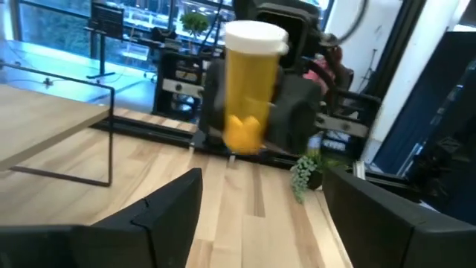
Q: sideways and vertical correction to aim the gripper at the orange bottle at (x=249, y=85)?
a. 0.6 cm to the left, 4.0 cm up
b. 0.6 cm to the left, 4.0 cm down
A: a
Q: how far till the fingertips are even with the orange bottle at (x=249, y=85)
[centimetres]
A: 1.2 cm
